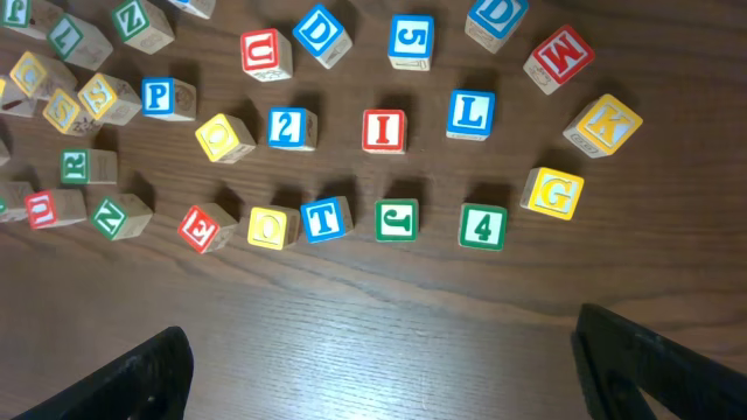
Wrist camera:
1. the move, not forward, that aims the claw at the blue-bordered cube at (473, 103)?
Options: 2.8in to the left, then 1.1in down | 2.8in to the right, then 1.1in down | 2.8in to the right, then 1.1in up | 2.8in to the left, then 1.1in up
2.8in to the right, then 1.1in up
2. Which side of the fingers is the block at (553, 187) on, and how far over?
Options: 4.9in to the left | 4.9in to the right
4.9in to the right
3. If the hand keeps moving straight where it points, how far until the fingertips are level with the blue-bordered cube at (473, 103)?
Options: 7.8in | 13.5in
7.8in
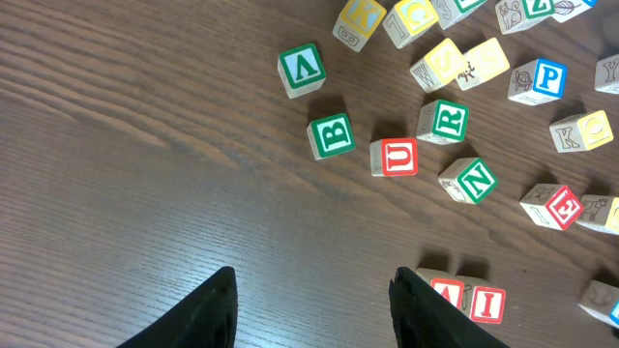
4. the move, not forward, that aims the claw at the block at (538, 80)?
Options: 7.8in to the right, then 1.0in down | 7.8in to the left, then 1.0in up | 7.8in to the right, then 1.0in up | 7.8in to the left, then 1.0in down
7.8in to the right, then 1.0in up
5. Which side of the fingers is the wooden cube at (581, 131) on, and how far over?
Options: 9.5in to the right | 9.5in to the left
9.5in to the right
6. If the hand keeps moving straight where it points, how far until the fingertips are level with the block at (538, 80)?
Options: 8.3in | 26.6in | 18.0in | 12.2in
8.3in
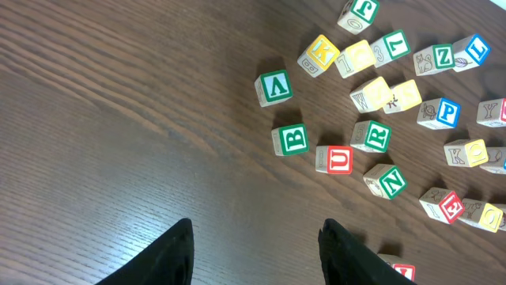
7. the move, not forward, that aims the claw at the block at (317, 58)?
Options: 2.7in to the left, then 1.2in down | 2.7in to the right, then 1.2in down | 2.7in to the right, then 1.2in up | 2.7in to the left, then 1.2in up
2.7in to the right, then 1.2in up
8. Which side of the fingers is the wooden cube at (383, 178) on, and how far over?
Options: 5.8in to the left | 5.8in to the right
5.8in to the right
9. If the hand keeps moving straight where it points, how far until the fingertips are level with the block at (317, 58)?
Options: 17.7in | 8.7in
8.7in
